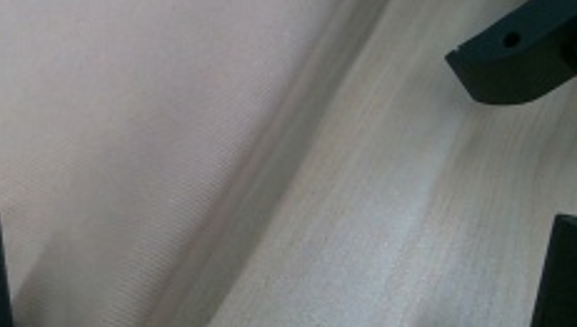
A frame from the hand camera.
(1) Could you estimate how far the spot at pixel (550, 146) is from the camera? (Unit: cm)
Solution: That's 14.0 cm.
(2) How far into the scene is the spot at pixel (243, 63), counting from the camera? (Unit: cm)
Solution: Approximately 10.9 cm.
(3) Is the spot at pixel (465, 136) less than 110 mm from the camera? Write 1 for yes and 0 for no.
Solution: 0
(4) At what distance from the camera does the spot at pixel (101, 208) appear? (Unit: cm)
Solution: Roughly 9.0 cm.
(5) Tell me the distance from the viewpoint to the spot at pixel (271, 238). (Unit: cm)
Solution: It's roughly 11.3 cm from the lens.
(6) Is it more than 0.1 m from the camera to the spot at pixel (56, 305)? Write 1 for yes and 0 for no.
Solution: 0
